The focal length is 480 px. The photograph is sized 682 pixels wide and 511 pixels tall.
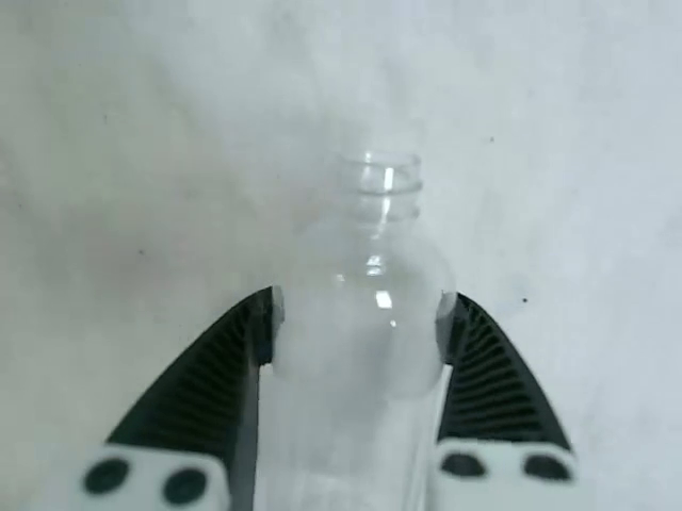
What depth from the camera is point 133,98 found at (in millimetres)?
120

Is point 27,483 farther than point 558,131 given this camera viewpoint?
Yes

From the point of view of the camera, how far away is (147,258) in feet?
0.442

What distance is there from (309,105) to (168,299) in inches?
2.68

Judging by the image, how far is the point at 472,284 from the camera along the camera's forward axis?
0.133m

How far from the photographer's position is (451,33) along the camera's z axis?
0.111 m

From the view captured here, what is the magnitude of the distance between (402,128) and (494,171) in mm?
26

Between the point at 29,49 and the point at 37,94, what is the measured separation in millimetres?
10

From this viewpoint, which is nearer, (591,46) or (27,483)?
(591,46)

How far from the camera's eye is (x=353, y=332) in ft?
0.438

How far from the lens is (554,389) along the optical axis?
143 mm

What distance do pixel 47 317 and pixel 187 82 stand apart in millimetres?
82

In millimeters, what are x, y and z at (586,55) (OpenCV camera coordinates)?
(58, -45, 112)

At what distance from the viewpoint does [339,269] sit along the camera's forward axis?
0.420 feet

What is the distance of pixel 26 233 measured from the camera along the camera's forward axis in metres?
0.134

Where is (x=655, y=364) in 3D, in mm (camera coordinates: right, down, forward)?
(92, 33, 139)

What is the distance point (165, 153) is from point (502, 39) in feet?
0.283

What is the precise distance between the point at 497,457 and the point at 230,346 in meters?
0.061

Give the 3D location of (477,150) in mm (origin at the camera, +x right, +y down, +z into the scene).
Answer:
(35, -25, 120)

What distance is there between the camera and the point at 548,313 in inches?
5.32

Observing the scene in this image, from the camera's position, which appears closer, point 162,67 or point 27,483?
point 162,67
